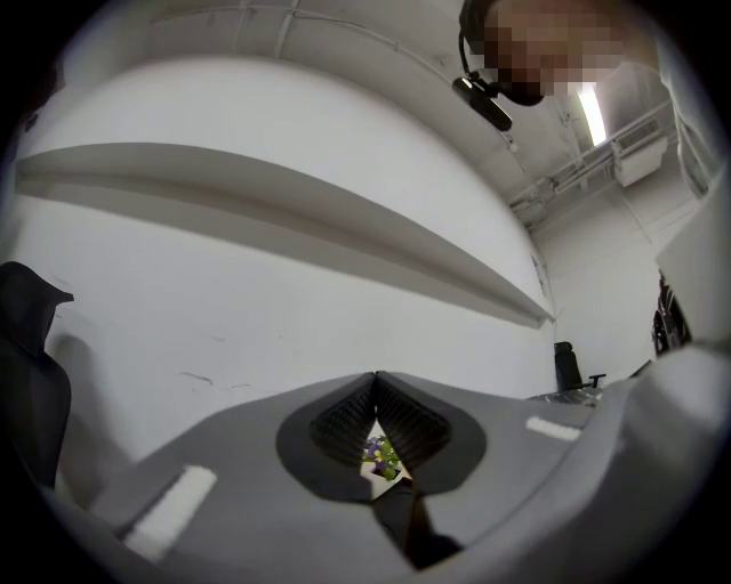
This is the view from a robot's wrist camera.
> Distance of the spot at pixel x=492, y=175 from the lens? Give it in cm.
159.5 cm
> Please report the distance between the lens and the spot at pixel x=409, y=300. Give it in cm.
63.1 cm
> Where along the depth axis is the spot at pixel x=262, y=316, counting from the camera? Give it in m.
0.383 m
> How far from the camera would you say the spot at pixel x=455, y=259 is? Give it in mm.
676 mm
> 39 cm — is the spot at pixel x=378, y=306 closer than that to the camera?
No
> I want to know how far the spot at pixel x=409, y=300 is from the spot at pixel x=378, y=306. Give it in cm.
14.1 cm
